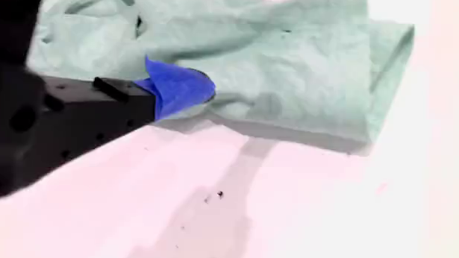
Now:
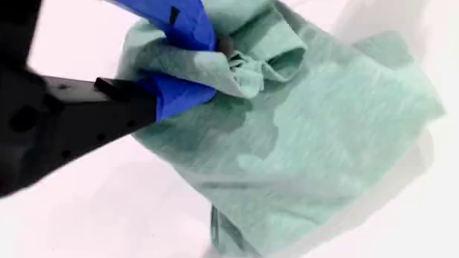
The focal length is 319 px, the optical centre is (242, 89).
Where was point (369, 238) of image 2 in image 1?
[180, 143]
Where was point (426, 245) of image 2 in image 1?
[217, 136]
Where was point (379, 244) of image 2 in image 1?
[187, 145]
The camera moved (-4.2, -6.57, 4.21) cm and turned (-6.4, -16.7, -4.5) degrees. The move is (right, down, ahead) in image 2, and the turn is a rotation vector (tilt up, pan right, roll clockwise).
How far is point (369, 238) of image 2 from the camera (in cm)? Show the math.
In image 1: (180, 143)
Lens distortion: too large to triangulate
Depth by eye ≈ 15.8 cm
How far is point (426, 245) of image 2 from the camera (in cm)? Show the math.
In image 1: (217, 136)
Lens distortion: too large to triangulate
Depth by eye ≈ 14.6 cm
